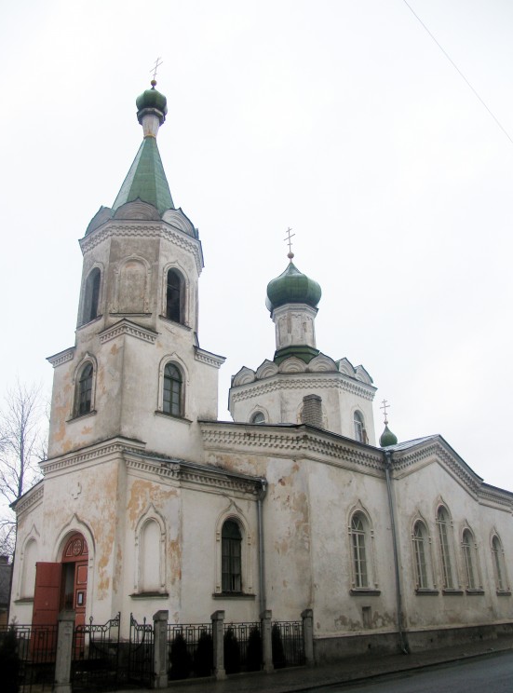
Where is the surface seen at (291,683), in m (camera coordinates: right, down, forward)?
(0.64, 6.08, 11.77)

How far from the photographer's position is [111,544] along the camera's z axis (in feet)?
47.1

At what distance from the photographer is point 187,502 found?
14.8m

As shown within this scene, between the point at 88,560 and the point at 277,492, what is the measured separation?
4811 mm

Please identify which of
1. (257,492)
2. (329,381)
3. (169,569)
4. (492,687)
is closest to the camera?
(492,687)

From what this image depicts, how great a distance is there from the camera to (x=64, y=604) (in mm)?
15293

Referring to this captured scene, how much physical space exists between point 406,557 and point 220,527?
6596 millimetres

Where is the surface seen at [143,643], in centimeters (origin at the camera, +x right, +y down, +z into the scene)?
(-219, 576, 1266)

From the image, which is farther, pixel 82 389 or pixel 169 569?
pixel 82 389

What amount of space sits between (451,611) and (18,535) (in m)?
13.2

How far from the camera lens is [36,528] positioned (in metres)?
17.6

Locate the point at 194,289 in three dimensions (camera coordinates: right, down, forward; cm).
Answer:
(-185, -170, 1929)

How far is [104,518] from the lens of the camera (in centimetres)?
1476

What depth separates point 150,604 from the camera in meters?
13.8

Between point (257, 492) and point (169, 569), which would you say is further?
point (257, 492)

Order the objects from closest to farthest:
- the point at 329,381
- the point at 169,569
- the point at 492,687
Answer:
the point at 492,687
the point at 169,569
the point at 329,381

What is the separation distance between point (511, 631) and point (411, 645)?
24.9ft

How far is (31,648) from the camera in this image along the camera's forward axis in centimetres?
1489

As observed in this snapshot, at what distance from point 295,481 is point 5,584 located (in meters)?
27.5

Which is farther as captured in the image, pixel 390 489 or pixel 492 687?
pixel 390 489

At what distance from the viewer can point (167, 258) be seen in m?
18.5

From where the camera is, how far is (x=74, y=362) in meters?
17.7

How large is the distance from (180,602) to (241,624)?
58.4 inches
